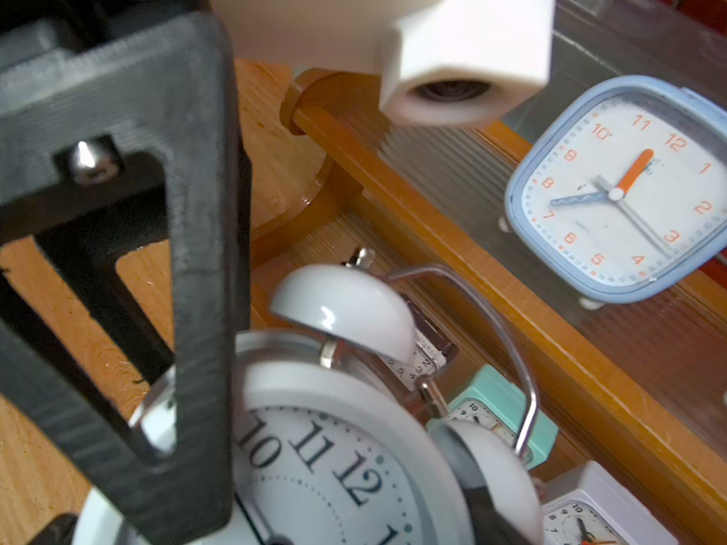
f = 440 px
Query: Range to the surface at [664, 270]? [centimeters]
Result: 24.6 centimeters.
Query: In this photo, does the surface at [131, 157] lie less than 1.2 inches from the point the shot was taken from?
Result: No.
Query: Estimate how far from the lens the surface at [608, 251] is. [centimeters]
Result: 26.0 centimeters.
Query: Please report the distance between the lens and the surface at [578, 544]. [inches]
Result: 12.4 inches.
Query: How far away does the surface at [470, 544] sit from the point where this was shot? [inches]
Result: 3.5 inches.
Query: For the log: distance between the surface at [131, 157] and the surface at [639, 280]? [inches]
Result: 10.2 inches.
